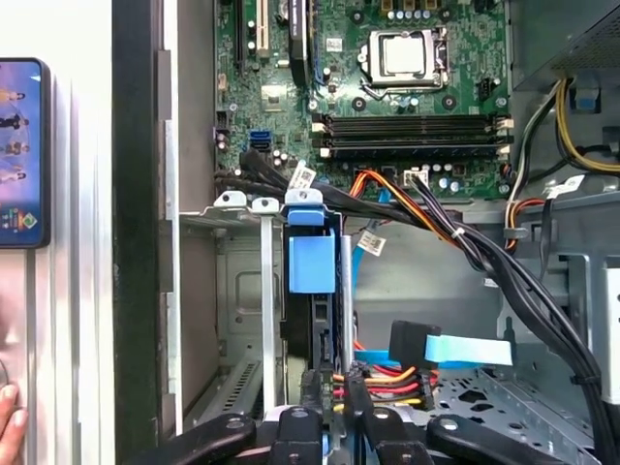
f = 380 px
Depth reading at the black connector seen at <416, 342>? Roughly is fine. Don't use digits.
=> twelve centimetres
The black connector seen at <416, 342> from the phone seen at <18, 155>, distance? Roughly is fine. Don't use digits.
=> thirty-seven centimetres
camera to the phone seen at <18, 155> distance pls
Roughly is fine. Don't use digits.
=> thirty-three centimetres
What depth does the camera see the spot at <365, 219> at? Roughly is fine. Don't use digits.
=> twenty-eight centimetres
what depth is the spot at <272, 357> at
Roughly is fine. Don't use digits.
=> eighteen centimetres
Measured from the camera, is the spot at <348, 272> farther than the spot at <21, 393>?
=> no
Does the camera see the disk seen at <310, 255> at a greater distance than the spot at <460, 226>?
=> no
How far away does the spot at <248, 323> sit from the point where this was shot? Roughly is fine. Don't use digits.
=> thirty-three centimetres
